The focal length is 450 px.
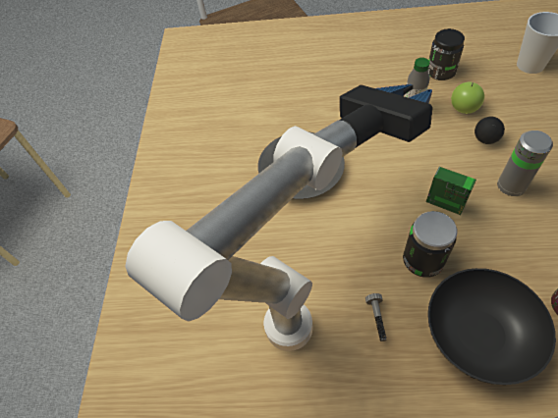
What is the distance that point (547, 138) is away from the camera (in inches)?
30.17

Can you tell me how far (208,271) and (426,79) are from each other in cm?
74.7

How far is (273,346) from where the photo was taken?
29.21 inches

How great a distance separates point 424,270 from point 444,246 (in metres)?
0.077

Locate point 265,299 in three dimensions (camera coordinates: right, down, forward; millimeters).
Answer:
(-16, 109, 533)

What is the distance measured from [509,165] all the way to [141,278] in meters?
0.715

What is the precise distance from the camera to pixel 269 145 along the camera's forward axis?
0.968 meters

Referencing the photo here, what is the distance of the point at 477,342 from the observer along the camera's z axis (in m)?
0.711

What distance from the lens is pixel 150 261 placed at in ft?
1.185

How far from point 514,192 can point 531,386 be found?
35.5cm

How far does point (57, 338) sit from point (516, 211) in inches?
65.19

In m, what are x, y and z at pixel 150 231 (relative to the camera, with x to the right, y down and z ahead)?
(-0.107, 0.019, 0.374)

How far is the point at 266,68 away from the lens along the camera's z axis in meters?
1.147

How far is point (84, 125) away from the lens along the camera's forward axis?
2.396 m

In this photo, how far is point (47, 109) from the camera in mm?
2496

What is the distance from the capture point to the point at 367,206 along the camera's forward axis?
2.894 feet

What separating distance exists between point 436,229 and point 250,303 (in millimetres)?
341

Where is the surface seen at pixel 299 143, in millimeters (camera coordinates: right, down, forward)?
(25, -81, 556)
